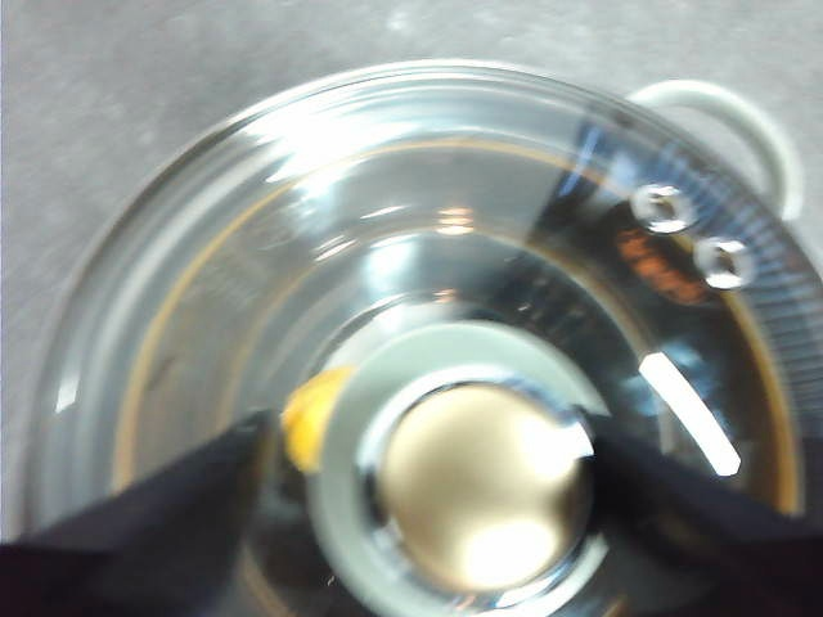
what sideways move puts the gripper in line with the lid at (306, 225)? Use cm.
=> Close to 4.0 centimetres left.
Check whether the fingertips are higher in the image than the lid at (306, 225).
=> No.
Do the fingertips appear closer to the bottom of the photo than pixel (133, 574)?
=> No.
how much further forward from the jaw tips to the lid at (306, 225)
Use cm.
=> It's 9.0 centimetres.
